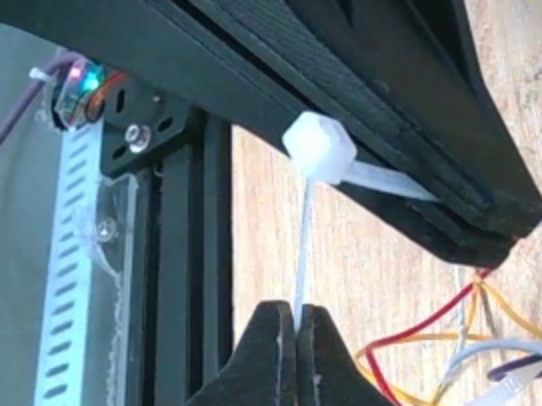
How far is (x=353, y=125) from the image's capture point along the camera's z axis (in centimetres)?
11.5

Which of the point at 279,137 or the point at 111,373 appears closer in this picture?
the point at 279,137

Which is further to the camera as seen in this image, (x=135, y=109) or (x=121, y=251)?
(x=135, y=109)

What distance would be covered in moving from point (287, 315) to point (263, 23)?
4.9 centimetres

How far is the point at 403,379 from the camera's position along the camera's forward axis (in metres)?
0.264

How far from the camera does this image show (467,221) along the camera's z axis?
0.112 m

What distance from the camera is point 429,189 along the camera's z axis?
113 mm

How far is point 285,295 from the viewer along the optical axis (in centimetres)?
31.7

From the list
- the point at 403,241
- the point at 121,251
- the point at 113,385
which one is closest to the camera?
the point at 403,241

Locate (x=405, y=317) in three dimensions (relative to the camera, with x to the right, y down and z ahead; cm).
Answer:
(4.7, 4.0, 27.4)

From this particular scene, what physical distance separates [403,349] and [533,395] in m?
0.051

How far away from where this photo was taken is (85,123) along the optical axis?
1.537ft

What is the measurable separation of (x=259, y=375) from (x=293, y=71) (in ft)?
0.146

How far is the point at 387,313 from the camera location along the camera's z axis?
0.280 metres

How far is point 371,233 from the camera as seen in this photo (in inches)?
11.79

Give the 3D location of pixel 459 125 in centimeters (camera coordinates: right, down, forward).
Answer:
(2.8, -1.2, 11.5)

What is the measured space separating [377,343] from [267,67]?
6.86 inches

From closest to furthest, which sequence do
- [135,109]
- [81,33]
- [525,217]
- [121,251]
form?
[525,217] < [81,33] < [121,251] < [135,109]

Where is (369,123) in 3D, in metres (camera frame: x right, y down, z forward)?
(0.014, -0.012, 0.114)

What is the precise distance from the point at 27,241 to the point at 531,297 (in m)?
0.319

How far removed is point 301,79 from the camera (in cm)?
11.7

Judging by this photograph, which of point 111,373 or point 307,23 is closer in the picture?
point 307,23

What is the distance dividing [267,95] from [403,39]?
1.02 inches
